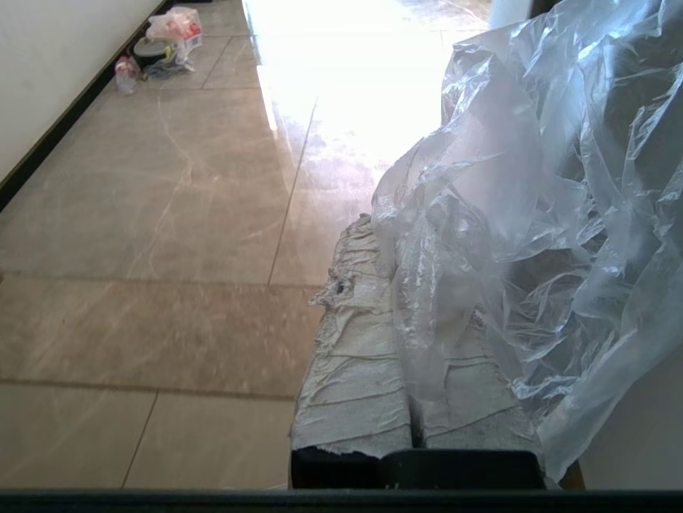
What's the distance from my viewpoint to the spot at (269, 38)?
Roughly 176 cm from the viewpoint.
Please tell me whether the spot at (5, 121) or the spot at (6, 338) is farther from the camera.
The spot at (5, 121) is further.
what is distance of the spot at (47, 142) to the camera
Somewhere near 135 cm.
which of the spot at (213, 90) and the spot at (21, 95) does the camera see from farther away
Farther: the spot at (213, 90)
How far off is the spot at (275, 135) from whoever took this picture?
I'd say 133 cm.
